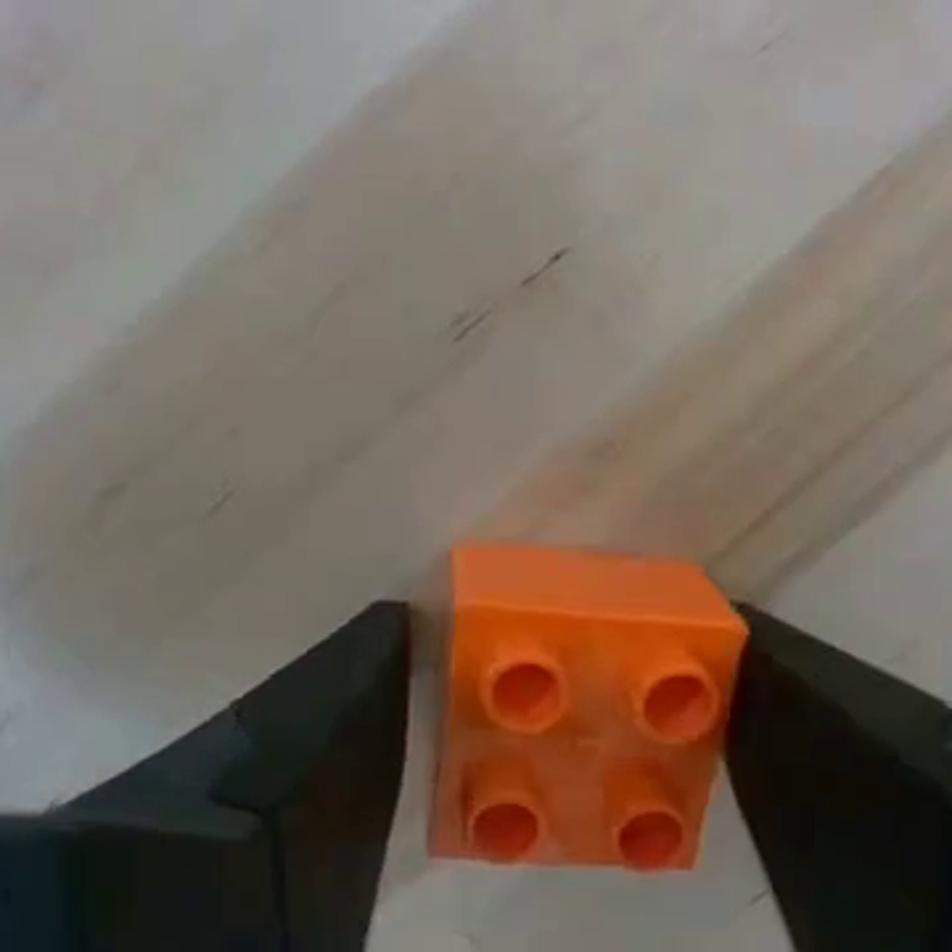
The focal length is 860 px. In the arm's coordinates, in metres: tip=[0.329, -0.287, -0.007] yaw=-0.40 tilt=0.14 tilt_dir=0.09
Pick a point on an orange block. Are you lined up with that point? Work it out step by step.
Orange block: at (596, 633)
Spot straight below the gripper: (562, 634)
Offset right in the picture ≈ -0.002 m
Offset up in the picture ≈ 0.012 m
Picture right, in the arm's axes = (cos(yaw), sin(yaw)) = (cos(-0.40), sin(-0.40)) = (0.921, -0.389)
Picture up, in the arm's axes = (-sin(yaw), cos(yaw)) = (0.389, 0.921)
Move = offset right * picture right + offset up * picture up = -0.002 * (0.921, -0.389) + 0.012 * (0.389, 0.921) = (0.003, 0.012) m
Goal = tip + move = (0.329, -0.287) + (0.003, 0.012) = (0.332, -0.275) m
Distance to move = sqrt(0.003^2 + 0.012^2) = 0.012 m
Lined up (within 0.02 m)? 0.012 < 0.02, so yes
